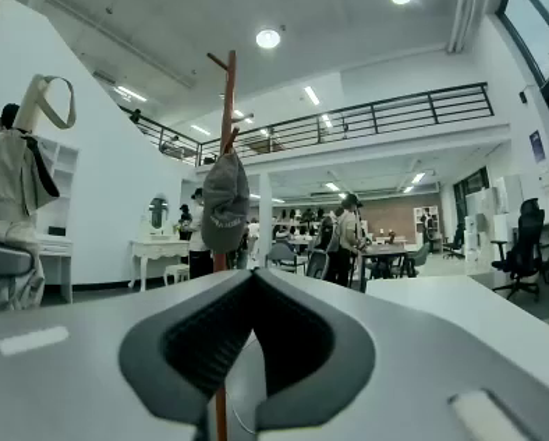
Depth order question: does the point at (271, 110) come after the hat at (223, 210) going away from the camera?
yes

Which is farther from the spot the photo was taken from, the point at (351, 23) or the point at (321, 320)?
The point at (351, 23) lies farther out.

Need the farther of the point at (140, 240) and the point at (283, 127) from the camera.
The point at (283, 127) lies farther out.

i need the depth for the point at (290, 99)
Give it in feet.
It's roughly 17.0 feet from the lens.

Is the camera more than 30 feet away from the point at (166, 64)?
no

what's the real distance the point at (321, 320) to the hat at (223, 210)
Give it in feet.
Estimated: 1.6 feet.

